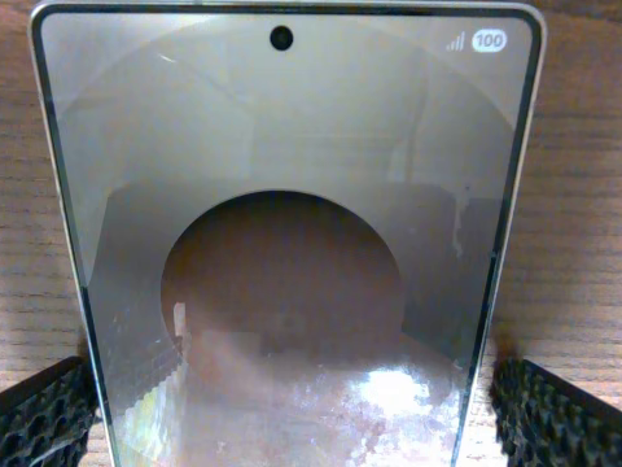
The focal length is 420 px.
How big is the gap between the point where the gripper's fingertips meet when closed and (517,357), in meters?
0.05

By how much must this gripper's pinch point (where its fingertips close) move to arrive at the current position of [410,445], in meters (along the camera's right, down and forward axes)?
(0.026, 0.014, 0.001)

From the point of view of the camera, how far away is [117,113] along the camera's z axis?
69 mm

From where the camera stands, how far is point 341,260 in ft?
0.26

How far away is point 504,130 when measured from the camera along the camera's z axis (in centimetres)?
7.3

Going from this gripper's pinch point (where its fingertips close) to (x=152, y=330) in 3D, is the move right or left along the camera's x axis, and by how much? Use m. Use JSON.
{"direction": "left", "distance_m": 0.029}

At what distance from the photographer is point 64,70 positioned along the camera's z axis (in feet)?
0.22

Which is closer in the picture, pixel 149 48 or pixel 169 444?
pixel 149 48

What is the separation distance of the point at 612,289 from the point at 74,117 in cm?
11.1

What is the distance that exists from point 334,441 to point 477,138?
0.233 ft

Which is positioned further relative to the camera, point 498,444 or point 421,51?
point 498,444

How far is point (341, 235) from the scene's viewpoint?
0.258 ft

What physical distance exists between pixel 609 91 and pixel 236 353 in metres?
0.09

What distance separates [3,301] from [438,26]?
4.05 inches

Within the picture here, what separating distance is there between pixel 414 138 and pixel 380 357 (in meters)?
0.04

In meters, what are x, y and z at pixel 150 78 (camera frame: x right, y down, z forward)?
(-0.026, -0.025, 0.068)

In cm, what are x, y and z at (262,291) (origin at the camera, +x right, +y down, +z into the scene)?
(-1.0, 1.1, 8.2)

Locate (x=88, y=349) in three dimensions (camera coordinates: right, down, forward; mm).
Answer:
(-47, 24, 86)

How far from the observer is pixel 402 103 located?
2.77 inches

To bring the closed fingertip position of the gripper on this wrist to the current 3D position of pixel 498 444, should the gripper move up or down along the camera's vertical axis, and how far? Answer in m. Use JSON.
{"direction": "down", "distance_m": 0.019}

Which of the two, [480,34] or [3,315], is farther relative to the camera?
[3,315]

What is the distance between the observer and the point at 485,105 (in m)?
0.07

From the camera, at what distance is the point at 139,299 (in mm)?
82

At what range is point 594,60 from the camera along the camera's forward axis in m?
0.08

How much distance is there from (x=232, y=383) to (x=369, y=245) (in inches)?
1.65
